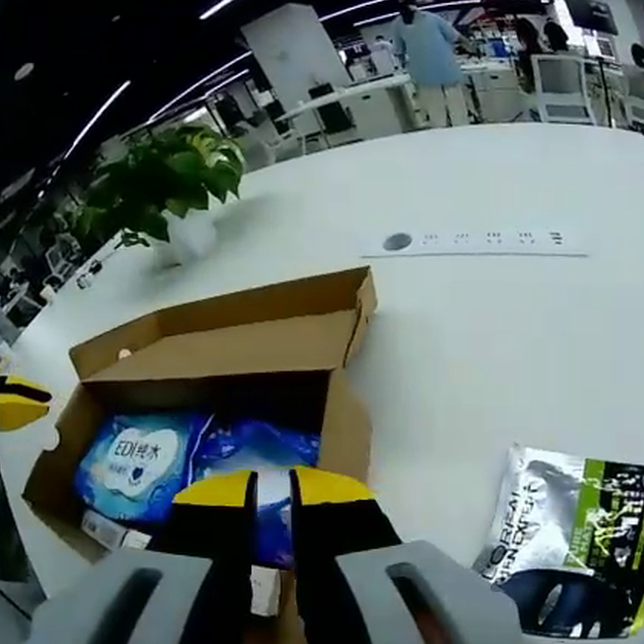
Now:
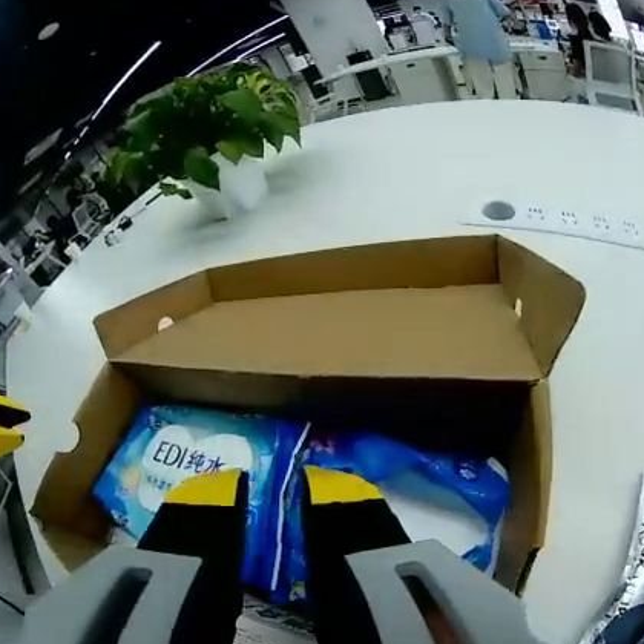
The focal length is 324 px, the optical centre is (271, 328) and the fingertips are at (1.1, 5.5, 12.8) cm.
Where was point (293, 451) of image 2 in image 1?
[199, 434]
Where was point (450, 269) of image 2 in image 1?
[324, 299]
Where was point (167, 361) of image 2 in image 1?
[121, 378]
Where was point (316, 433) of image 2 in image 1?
[221, 422]
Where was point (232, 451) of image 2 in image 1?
[165, 440]
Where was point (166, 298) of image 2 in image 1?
[125, 334]
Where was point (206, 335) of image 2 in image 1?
[152, 357]
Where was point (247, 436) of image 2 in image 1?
[176, 429]
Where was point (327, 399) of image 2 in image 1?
[222, 394]
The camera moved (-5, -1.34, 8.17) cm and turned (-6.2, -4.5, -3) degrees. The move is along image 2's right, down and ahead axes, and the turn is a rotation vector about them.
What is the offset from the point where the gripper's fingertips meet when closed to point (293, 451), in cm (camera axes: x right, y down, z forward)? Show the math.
Same point in image 1: (199, 434)
Lens distortion: too large to triangulate
Depth by eye ≈ 16.4 cm
Right of the camera ≈ 1.2 cm
Down from the camera ≈ 6.6 cm
Offset = (right, down, depth) − fingertips = (1.2, 6.6, 16.4) − (1.1, 5.5, 12.8) = (0.1, 1.1, 3.6) cm
Between the fingers? no
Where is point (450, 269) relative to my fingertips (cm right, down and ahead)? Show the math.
Same point in image 1: (324, 299)
Lens distortion: too large to triangulate
Depth by eye ≈ 22.1 cm
Right of the camera ≈ 13.8 cm
Down from the camera ≈ -4.6 cm
Offset = (right, down, depth) − fingertips = (13.8, -4.6, 22.1) − (1.1, 5.5, 12.8) = (12.7, -10.1, 9.3) cm
Between the fingers? no
